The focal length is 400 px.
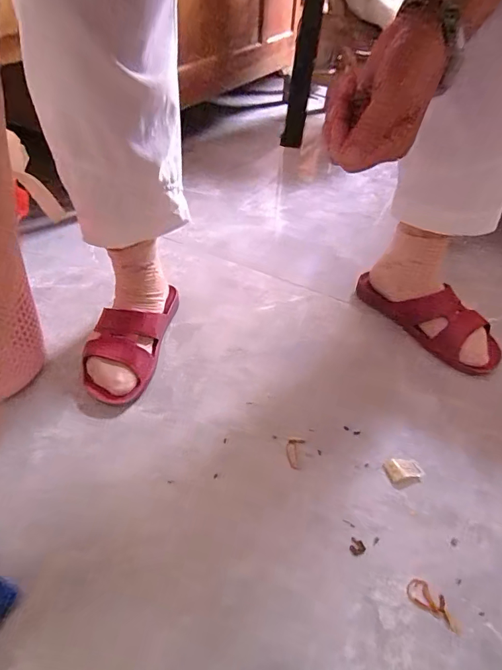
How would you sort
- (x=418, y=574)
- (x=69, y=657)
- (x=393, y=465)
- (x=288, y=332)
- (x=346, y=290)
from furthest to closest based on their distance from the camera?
(x=346, y=290) → (x=288, y=332) → (x=393, y=465) → (x=418, y=574) → (x=69, y=657)

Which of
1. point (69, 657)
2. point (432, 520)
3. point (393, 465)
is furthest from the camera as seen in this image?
point (393, 465)

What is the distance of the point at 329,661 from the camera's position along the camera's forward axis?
0.314 meters

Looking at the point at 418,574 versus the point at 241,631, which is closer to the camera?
the point at 241,631

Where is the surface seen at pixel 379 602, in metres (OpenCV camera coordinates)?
(0.120, 0.253, 0.350)

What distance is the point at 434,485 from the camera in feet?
1.450

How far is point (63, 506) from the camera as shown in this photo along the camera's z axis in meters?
0.393

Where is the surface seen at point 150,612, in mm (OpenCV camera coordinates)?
(-94, 260, 335)

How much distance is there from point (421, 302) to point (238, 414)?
328 millimetres

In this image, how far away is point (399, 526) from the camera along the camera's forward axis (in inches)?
15.99

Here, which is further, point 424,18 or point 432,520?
point 432,520

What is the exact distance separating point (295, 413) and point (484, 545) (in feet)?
0.807

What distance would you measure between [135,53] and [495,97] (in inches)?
13.56

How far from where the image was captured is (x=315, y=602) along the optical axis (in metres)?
0.349

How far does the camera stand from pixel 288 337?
0.643 m

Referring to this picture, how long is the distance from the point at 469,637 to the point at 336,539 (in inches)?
5.36

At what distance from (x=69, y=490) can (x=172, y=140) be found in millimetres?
411

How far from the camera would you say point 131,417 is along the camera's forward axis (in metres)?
0.498

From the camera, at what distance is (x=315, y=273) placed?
757mm

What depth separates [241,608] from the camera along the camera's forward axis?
34.4cm

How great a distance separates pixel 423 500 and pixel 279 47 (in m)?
1.364

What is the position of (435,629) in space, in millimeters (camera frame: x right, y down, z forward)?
(166, 267, 337)

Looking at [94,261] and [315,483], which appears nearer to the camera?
[315,483]
